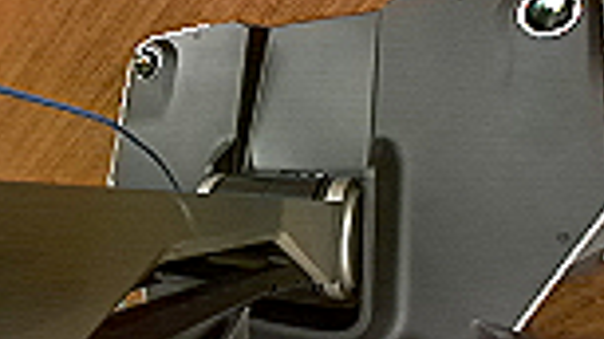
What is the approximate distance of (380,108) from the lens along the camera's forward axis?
416 millimetres

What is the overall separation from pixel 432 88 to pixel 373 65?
0.096m

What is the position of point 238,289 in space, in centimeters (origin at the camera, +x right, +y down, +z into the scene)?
(-3.9, 7.5, 22.1)

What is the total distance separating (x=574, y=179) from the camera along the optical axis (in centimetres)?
34.5

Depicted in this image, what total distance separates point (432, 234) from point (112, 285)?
0.316 m

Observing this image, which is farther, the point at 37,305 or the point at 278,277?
the point at 278,277

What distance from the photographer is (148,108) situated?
22.06 inches

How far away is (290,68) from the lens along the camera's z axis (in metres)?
0.517

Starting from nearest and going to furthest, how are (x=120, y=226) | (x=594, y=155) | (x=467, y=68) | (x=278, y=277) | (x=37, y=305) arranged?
(x=37, y=305) < (x=120, y=226) < (x=278, y=277) < (x=594, y=155) < (x=467, y=68)

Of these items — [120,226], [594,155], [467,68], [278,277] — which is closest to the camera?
[120,226]

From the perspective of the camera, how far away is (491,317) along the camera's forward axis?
0.349 m

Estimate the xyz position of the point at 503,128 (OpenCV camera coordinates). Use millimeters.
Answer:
(213, -44, 375)

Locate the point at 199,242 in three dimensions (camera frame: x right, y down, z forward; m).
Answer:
(-0.052, 0.037, 0.181)

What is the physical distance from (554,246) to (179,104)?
0.502m

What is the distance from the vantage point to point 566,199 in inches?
13.59

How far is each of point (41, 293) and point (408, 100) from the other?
376 millimetres

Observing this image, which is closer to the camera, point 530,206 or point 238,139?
point 530,206

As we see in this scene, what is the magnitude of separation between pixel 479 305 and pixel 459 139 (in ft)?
0.566

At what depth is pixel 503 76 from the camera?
381mm

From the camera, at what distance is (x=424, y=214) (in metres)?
0.379

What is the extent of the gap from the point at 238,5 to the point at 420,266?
694mm

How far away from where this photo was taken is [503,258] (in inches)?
14.02
